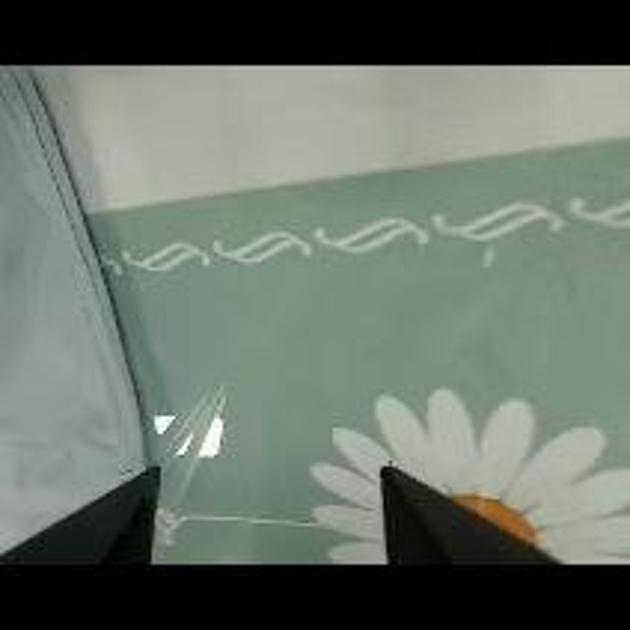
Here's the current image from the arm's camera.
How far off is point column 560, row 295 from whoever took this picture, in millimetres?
206 mm

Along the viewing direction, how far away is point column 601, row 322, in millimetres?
205 mm

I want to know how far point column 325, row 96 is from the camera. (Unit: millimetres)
201 mm

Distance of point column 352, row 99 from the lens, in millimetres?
199 mm

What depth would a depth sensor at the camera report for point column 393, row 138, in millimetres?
201 mm

